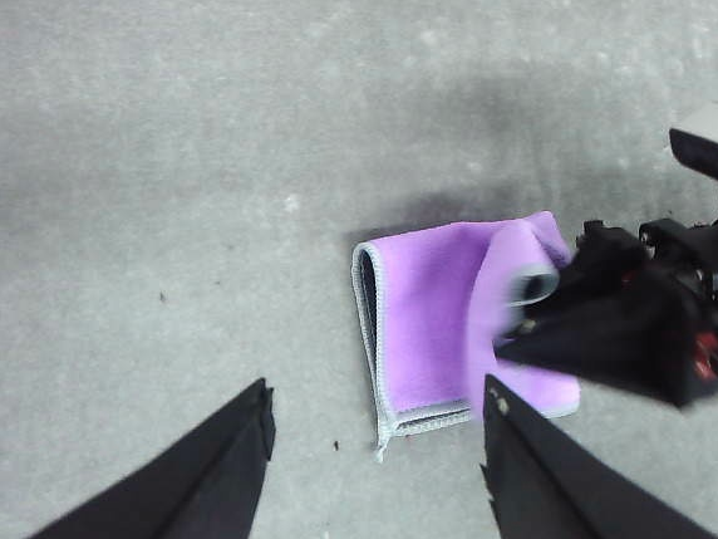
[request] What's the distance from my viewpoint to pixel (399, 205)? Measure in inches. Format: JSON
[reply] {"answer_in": 13.9}
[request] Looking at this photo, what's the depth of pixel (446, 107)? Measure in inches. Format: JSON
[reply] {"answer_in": 14.6}
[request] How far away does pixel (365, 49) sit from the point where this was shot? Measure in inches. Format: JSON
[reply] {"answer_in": 14.0}
